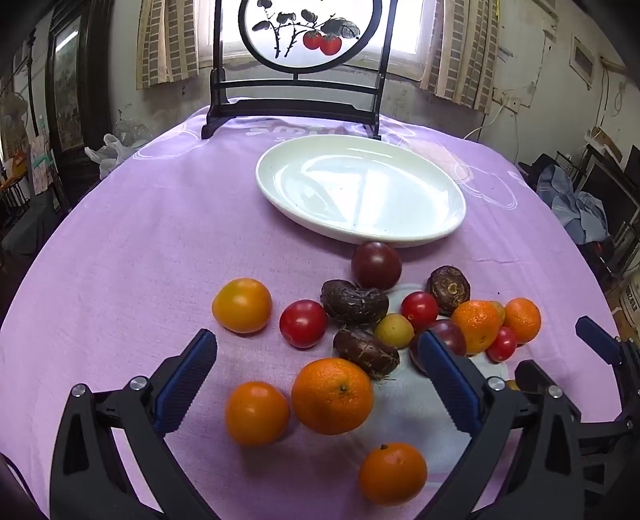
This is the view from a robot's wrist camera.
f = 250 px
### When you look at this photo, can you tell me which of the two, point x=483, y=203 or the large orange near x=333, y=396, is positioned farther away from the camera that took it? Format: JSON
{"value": "point x=483, y=203"}

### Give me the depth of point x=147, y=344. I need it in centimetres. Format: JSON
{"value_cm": 14.4}

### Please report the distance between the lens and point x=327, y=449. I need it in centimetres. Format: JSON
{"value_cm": 11.5}

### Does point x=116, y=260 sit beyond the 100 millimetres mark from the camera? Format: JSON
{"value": true}

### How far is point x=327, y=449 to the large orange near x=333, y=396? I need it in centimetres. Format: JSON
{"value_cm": 4.5}

